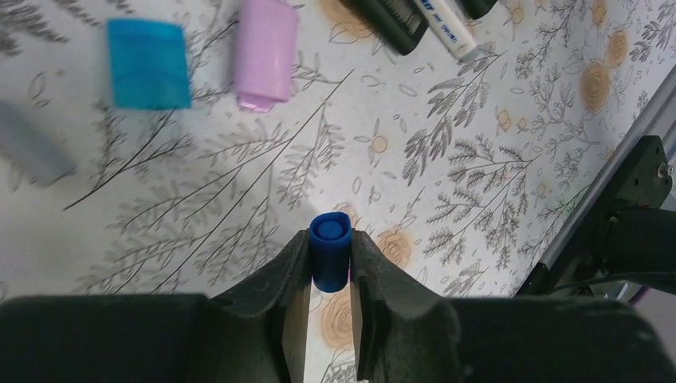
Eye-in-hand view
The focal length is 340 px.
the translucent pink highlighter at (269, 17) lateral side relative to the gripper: left
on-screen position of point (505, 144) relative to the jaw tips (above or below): above
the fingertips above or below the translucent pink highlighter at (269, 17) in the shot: below
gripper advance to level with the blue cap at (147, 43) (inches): 1.6
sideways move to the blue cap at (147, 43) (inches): left 2.7
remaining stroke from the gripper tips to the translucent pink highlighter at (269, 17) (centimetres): 6.0
